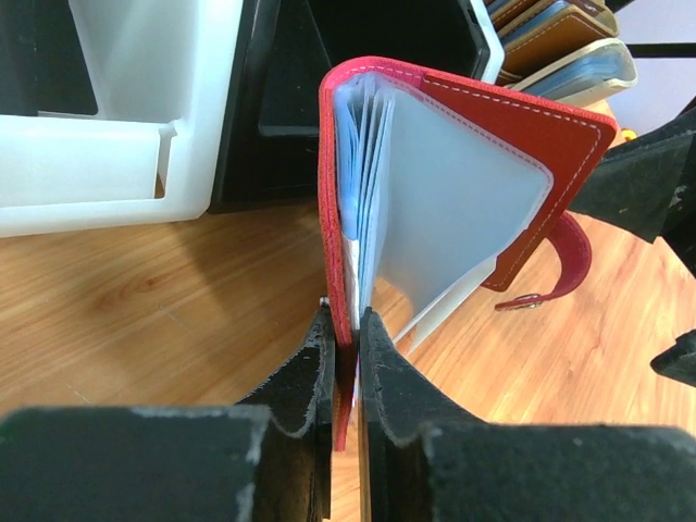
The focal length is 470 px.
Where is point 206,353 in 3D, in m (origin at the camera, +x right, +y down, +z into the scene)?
(-0.048, 0.032, 0.161)

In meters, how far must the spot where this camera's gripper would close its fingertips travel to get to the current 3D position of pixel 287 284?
0.05

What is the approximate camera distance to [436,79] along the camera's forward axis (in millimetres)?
137

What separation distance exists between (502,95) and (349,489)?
0.372 ft

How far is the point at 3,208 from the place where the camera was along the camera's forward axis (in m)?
0.11

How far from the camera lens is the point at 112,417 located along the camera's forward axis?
0.113ft

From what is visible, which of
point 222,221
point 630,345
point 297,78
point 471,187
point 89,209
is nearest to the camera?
point 89,209

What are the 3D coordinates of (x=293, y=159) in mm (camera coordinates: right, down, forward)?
(-18, -34, 156)

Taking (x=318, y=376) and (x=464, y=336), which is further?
(x=464, y=336)

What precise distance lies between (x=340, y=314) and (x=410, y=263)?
53 millimetres

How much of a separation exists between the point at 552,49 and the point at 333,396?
0.693 ft

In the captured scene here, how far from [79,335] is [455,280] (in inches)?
4.65

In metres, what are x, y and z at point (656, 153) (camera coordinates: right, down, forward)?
(0.105, -0.036, 0.157)

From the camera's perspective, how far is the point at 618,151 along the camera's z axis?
6.20 inches

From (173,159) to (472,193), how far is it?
8.9cm

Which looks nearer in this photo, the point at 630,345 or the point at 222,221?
the point at 222,221

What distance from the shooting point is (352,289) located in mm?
115

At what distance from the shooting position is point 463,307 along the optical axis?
262 millimetres

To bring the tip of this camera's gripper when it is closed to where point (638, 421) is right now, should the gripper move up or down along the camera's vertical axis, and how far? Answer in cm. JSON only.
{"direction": "down", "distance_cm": 10.7}

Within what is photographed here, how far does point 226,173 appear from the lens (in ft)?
0.45

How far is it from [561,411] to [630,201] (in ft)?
0.56

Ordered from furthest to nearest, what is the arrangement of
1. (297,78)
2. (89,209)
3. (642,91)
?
(642,91)
(297,78)
(89,209)

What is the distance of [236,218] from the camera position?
18.6 cm

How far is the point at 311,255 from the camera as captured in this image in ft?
0.67

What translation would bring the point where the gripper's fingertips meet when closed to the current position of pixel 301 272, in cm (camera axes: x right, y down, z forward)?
(-2.0, -1.4, 4.9)

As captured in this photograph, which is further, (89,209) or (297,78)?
(297,78)

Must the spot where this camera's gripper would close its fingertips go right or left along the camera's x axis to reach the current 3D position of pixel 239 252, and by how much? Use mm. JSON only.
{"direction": "left", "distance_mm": 42}
